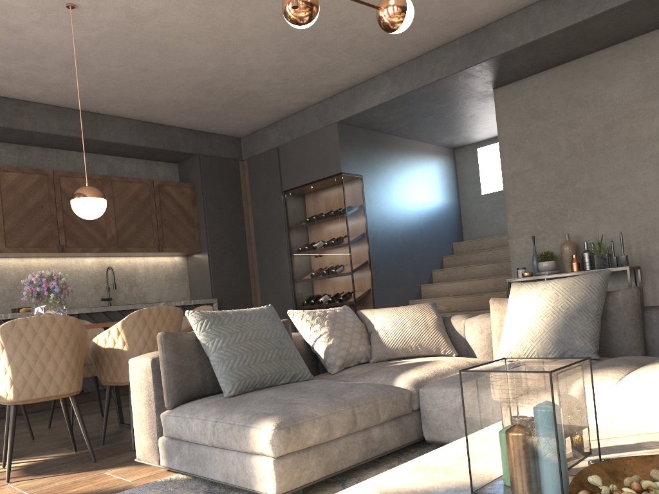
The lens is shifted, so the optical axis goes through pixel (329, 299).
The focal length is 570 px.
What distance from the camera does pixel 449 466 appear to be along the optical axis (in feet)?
4.57

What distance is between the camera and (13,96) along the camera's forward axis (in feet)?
18.1

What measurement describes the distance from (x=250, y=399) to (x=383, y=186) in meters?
4.84

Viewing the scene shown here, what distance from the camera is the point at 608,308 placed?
2.75 metres

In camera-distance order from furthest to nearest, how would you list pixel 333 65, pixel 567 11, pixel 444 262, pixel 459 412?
pixel 444 262, pixel 333 65, pixel 567 11, pixel 459 412

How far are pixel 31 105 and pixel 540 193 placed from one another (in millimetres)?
5105

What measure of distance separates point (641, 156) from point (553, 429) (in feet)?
15.3

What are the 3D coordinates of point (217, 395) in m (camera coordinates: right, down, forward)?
(-0.51, 0.45, 2.62)

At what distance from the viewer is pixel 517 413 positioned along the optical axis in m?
1.10

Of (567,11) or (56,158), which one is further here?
(56,158)

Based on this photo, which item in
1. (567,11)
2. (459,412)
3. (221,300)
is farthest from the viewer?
(221,300)

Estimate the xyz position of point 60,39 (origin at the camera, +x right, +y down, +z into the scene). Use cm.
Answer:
(-214, -207, 452)

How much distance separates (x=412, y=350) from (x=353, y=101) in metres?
3.71

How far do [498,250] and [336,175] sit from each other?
7.39 ft

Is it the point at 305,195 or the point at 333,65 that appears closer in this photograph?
the point at 333,65

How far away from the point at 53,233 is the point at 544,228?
493cm

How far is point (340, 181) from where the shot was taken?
6333mm

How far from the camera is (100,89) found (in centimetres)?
555

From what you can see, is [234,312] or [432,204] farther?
[432,204]

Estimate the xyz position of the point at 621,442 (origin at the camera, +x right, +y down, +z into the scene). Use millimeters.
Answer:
(748, 367, 1457)

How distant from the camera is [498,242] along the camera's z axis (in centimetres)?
732

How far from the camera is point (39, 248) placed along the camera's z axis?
575 centimetres

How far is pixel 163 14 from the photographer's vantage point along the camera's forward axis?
4305 millimetres
